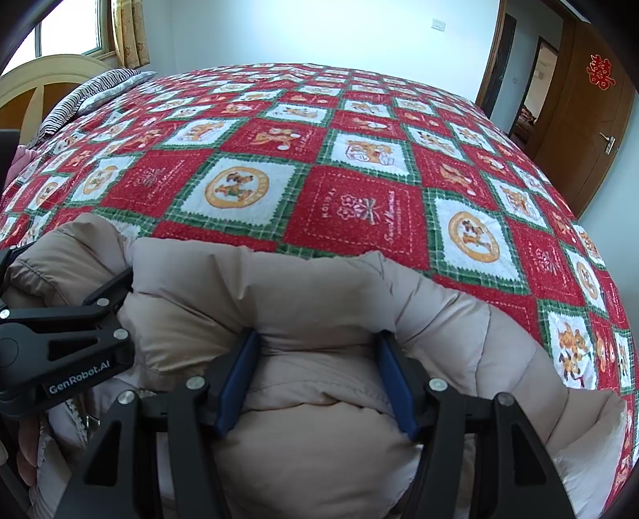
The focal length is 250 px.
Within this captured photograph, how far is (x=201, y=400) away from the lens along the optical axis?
0.205 ft

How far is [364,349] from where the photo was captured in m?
0.10

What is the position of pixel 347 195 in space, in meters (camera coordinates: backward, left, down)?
(-0.182, -0.021, -0.048)

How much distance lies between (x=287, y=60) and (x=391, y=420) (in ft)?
6.59

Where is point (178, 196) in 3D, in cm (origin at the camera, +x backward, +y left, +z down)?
(-16.8, 10.9, -5.1)

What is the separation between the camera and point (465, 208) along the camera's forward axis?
190 mm

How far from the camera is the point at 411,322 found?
0.11m

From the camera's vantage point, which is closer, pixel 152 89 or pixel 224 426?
pixel 224 426

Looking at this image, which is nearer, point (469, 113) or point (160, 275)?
point (160, 275)

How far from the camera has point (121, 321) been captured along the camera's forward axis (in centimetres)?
8.9

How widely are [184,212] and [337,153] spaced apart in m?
0.15

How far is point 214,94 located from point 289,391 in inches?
20.96

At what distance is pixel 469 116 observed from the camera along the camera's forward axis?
1.449 ft

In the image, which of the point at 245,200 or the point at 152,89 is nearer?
the point at 245,200

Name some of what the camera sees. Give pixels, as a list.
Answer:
- wooden door (581,131)
- red paper character (600,72)

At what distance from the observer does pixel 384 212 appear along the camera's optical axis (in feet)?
0.57

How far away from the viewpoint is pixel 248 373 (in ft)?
0.29

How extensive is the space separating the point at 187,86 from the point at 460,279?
74.7 centimetres
